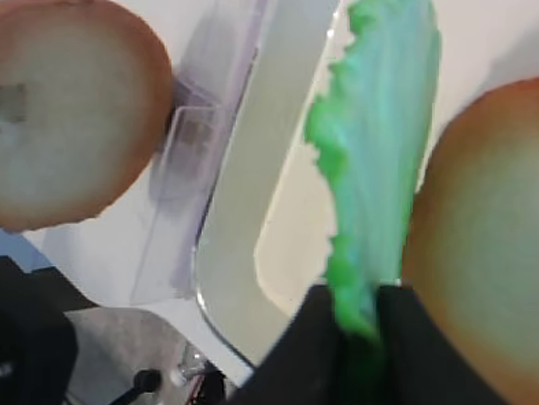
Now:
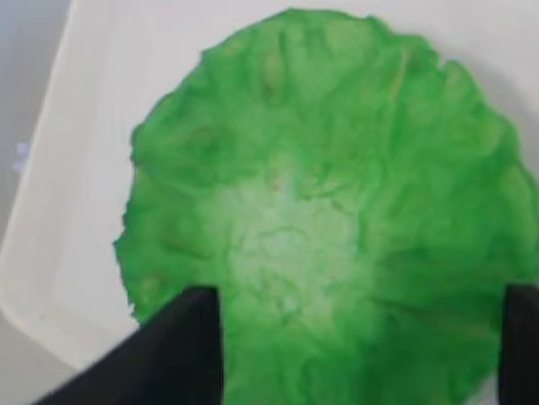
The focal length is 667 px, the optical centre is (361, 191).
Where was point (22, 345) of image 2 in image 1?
[278, 322]
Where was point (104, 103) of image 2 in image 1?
hidden
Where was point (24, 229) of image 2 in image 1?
[282, 216]
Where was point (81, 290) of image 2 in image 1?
hidden
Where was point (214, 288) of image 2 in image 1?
on the gripper
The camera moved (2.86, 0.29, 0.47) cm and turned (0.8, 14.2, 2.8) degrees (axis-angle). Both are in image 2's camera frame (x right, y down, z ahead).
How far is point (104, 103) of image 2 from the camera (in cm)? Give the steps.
Same point in image 1: hidden, so can't triangulate
Estimated depth ≈ 23.4 cm
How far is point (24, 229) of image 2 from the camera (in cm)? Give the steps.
Same point in image 1: (282, 216)
Lens distortion: small
Without the rotation = (282, 216) rotated by (-0.8, -14.2, -2.8) degrees = (107, 236)
Disparity in x = 107 - 24 = 83 px
Pixels from centre = 107 - 361 = -254 px
Depth = (focal length * move right - pixels from centre * move ahead) / disparity = (667 * 2.86 - (-254) * 0.47) / 83 = (1907.62 - (-119.38)) / 83 = 2027 / 83 = 24.4 cm
